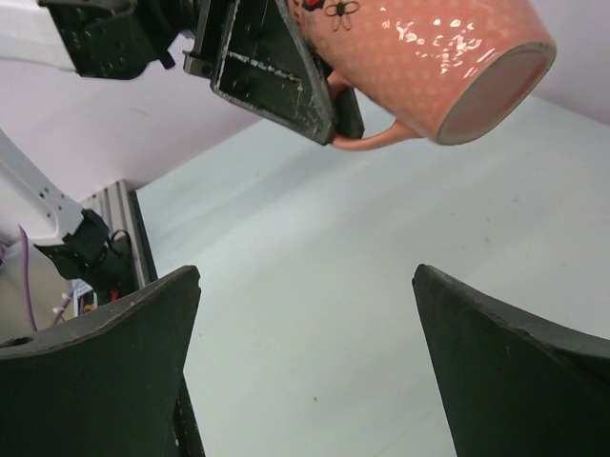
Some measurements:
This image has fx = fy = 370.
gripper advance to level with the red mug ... 3 cm.
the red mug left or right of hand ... Right.
